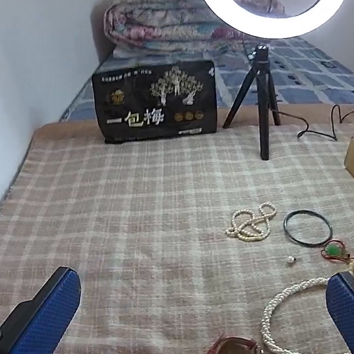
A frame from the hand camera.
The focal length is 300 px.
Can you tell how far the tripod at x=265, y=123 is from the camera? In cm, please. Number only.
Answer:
52.8
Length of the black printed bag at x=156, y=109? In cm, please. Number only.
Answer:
23.6
